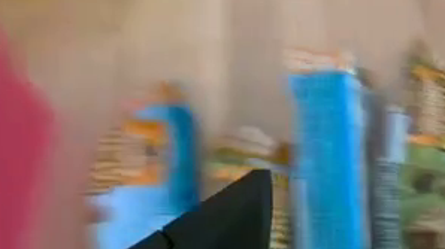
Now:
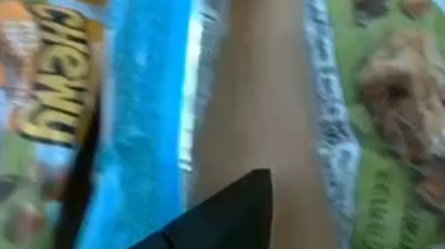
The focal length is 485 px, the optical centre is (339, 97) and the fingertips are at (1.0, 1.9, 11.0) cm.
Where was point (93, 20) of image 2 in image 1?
[279, 173]
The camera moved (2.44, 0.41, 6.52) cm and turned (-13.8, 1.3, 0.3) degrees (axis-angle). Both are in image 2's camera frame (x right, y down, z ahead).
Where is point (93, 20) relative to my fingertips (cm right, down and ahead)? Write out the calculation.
In image 1: (279, 173)
Lens distortion: small
With the camera's turn undone = (279, 173) rotated by (13.8, -1.3, -0.3) degrees = (268, 56)
Parallax in x = 268 - 93 = 175 px
Pixels from centre = 268 - 339 = -71 px
Depth = (focal length * move right - pixels from centre * move ahead) / parallax = (485 * 2.44 - (-71) * 6.52) / 175 = (1183.4 - (-462.92)) / 175 = 1646.32 / 175 = 9.4 cm
Right of the camera = (x - centre x) * depth / focal length = (93 - 339) * 9.4 / 485 = -4.8 cm
Down from the camera = (y - centre y) * depth / focal length = (20 - 97) * 9.4 / 485 = -1.5 cm
Offset = (right, down, depth) - fingertips = (-4.8, -1.5, 9.4) - (1.0, 1.9, 11.0) = (-5.8, -3.4, -1.6) cm
Between the fingers? no
